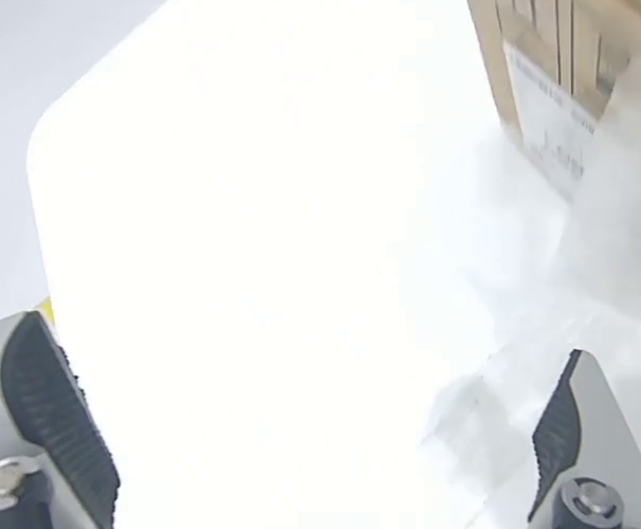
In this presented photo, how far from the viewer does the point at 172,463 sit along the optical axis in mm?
342

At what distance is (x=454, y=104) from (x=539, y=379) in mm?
172

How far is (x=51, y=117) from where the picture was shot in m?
0.499

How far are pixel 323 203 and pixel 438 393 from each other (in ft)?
0.473

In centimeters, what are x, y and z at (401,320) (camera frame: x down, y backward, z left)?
(3.3, -29.9, -4.8)

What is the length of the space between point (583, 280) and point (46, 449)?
0.252 meters

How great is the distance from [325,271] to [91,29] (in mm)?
1557

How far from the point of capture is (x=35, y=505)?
7.7cm

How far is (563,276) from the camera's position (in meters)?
0.265

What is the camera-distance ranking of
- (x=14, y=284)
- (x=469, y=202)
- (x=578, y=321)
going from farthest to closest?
(x=14, y=284) > (x=469, y=202) > (x=578, y=321)

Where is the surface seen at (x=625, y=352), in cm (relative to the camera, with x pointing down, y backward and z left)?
(4.3, -24.4, -15.0)

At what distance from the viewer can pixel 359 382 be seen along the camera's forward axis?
300 millimetres

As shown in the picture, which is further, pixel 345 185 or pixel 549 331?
pixel 345 185

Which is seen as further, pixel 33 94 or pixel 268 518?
pixel 33 94

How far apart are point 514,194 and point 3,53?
1968mm

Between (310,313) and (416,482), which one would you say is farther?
(310,313)

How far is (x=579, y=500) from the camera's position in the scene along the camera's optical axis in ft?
0.266

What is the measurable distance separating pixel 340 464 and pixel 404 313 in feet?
0.323

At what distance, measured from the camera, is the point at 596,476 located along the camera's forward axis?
8.7cm

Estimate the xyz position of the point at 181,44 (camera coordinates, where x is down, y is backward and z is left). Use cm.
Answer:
(-18.2, -44.0, 11.6)

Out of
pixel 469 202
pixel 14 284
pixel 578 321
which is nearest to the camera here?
pixel 578 321

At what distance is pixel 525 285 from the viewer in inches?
10.77

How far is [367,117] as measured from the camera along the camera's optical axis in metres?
0.345
